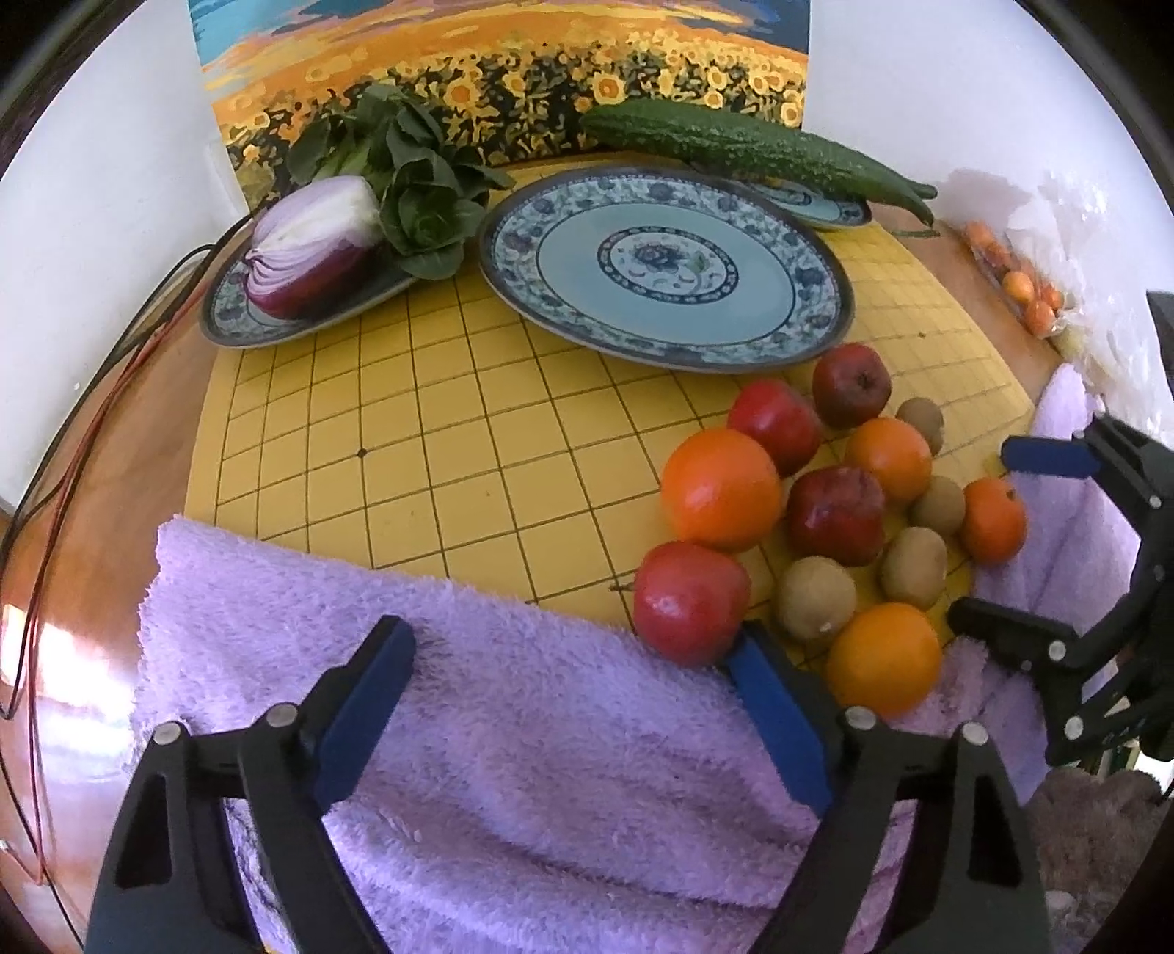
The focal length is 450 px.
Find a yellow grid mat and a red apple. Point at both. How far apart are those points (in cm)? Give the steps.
Yellow grid mat: at (441, 456), depth ~ 14.8 cm
Red apple: at (690, 602), depth ~ 9.6 cm
Difference in the image plane ~ 8.0 cm
Depth difference = 14.8 - 9.6 = 5.2 cm
Straight-line distance = sqrt(difference in the image plane**2 + depth difference**2) = sqrt(8.0**2 + 5.2**2) = 9.5 cm
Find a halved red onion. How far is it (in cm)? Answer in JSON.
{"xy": [316, 250], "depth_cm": 13.9}
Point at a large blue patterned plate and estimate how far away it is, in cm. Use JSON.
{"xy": [661, 272], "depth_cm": 18.3}
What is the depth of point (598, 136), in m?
0.210
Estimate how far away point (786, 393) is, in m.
0.121
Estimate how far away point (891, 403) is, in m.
0.158
